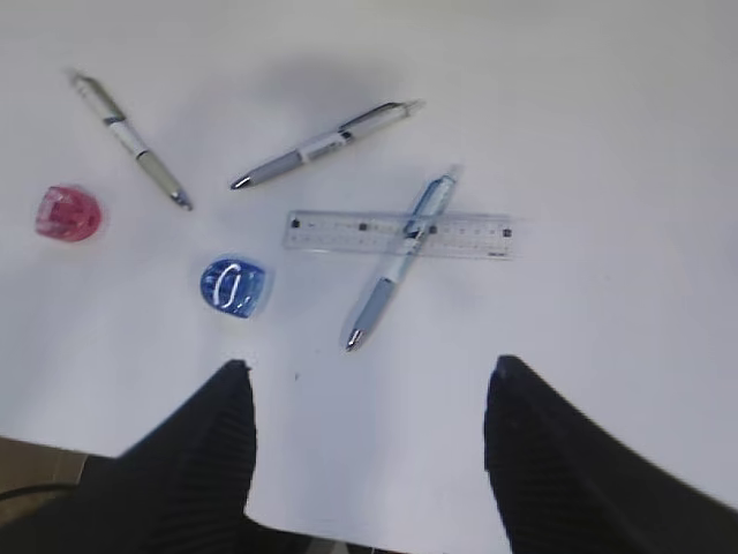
1. Estimate the distance between the camera and the blue pen near <398, 260>.
[A] 203mm
[B] 761mm
[C] 393mm
[C] 393mm
2. Kindly provide the distance between the ruler near <400, 236> and the blue pen near <398, 260>.
17mm
3. Report the depth value at the ruler near <400, 236>.
[A] 396mm
[B] 51mm
[C] 101mm
[D] 200mm
[A] 396mm
4. How far off is the spot at pixel <575, 334> from whoever took this picture?
[A] 383mm
[B] 186mm
[A] 383mm
5. Based on this photo, what's the distance between the spot at pixel <662, 351> and the spot at pixel <635, 319>?
[A] 26mm
[B] 12mm
[C] 6mm
[D] 3mm
[A] 26mm
6. Please determine how far apart the spot at pixel <575, 334> and the spot at pixel <309, 57> are.
[A] 533mm
[B] 75mm
[C] 144mm
[D] 277mm
[D] 277mm
7. what depth is the spot at pixel <309, 57> at
[A] 234mm
[B] 780mm
[C] 427mm
[C] 427mm
